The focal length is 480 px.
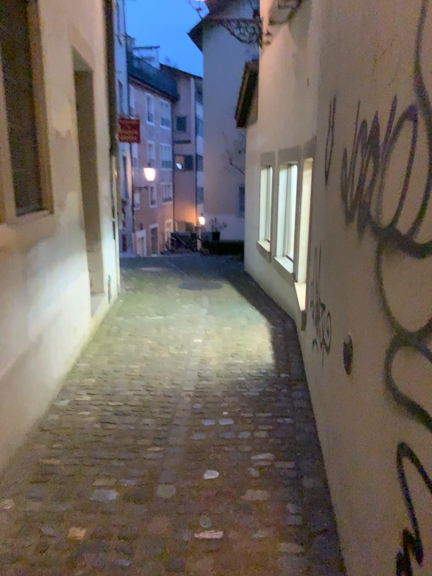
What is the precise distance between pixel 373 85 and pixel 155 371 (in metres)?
2.62

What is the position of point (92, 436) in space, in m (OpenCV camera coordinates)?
(-0.65, 0.81, 2.51)

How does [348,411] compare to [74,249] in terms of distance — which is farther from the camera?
[74,249]

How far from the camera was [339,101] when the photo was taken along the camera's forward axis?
6.88ft

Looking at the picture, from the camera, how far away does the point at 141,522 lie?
1827mm

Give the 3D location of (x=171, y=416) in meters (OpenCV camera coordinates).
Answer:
(-0.26, 0.78, 2.76)

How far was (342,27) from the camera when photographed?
2043 mm

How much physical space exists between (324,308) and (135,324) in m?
2.73

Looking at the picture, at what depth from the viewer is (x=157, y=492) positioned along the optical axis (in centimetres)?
202

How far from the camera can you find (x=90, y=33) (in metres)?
4.58

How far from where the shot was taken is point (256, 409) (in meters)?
2.84

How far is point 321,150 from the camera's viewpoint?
9.18 feet

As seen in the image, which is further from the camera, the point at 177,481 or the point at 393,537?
the point at 177,481

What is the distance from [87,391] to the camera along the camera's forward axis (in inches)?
122

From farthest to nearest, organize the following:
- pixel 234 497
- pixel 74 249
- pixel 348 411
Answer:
1. pixel 74 249
2. pixel 234 497
3. pixel 348 411

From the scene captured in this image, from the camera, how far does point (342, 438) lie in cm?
174

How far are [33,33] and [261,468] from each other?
104 inches

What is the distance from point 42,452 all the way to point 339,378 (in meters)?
1.49

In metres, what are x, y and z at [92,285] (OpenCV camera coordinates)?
(-1.18, 0.04, 4.56)

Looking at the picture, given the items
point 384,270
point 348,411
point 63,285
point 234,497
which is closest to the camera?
point 384,270

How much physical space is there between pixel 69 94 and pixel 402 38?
10.7ft

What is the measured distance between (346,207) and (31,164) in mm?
1806

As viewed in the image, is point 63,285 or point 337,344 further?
point 63,285
